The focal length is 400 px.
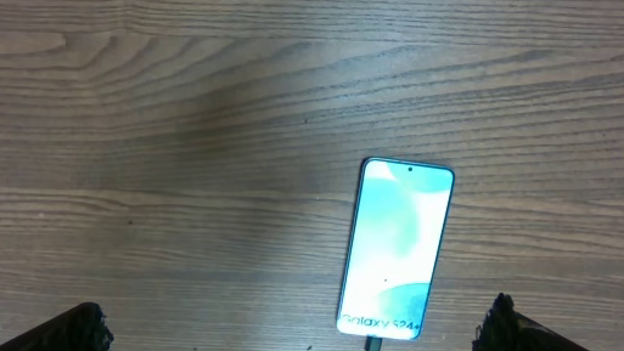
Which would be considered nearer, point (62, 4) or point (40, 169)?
point (62, 4)

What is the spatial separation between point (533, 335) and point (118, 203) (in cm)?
32.0

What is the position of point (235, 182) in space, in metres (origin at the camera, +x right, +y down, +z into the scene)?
(-0.063, 0.006, 0.324)

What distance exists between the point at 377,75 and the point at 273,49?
0.083 metres

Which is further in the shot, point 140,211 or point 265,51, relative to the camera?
point 140,211

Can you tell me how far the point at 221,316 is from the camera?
0.348 m

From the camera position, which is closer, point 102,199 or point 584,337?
point 102,199

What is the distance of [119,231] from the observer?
12.93 inches

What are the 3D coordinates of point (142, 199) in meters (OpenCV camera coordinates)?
(-0.141, 0.020, 0.324)

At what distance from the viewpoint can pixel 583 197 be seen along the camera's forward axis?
33.8 cm

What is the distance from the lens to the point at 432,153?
325 millimetres

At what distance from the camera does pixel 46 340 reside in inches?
2.81

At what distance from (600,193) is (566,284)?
0.086m

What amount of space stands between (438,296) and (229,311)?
0.187 metres

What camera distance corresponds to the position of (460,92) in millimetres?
317

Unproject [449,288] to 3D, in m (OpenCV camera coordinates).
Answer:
(0.122, 0.101, 0.351)

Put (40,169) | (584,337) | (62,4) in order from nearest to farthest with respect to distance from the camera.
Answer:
(62,4) < (40,169) < (584,337)

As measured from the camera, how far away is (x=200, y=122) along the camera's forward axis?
313 millimetres

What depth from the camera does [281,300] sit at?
13.66 inches

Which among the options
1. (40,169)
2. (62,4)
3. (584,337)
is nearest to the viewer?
(62,4)

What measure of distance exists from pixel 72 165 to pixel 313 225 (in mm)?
204

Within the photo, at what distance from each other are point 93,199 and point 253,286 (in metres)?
0.154

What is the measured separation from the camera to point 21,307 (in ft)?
1.115
